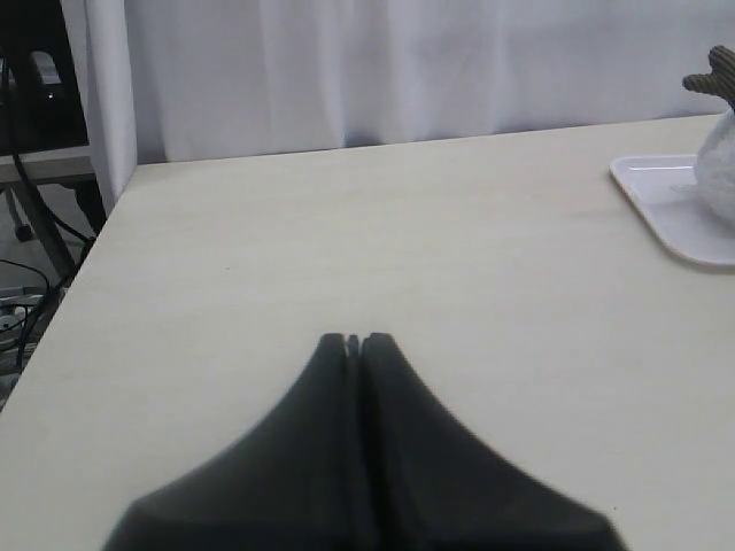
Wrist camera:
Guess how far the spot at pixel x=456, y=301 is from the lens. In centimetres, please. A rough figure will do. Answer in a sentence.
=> The distance from the camera to the spot at pixel x=456, y=301 is 42 cm.
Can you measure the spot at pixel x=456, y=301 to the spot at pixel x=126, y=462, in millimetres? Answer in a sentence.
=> The spot at pixel x=456, y=301 and the spot at pixel x=126, y=462 sit about 242 mm from each other.
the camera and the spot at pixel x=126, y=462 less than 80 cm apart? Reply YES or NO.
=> YES
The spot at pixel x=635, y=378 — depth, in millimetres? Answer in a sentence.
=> In this image, the depth of the spot at pixel x=635, y=378 is roughly 347 mm.
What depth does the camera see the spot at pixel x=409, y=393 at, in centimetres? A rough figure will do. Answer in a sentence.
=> The z-distance from the camera to the spot at pixel x=409, y=393 is 9 cm.
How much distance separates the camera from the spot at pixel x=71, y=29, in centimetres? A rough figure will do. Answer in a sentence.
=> The spot at pixel x=71, y=29 appears at a camera distance of 58 cm.
